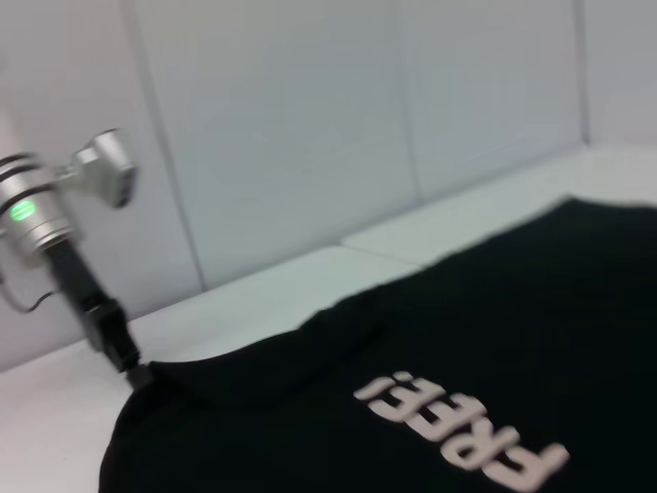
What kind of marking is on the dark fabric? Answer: Pale printed lettering
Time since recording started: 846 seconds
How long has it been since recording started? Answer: 846 seconds
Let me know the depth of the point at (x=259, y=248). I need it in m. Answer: 0.903 meters
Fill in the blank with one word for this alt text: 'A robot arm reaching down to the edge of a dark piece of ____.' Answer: Fabric
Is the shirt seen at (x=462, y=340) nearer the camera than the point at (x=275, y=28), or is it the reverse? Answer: the shirt seen at (x=462, y=340)
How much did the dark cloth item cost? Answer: Can't tell from the photo
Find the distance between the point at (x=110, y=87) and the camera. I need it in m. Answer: 0.770 meters
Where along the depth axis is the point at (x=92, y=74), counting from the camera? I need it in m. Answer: 0.757 meters
